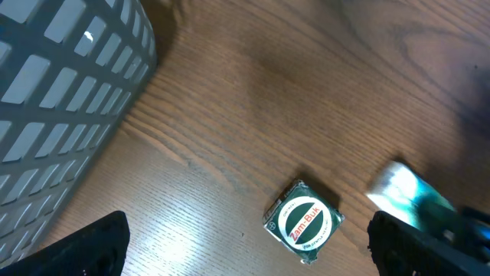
In this picture, the green Zam-Buk tin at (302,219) is left of the gripper or right? right
What's the along-axis gap between the gripper tips and the green Zam-Buk tin, in metres? 0.13
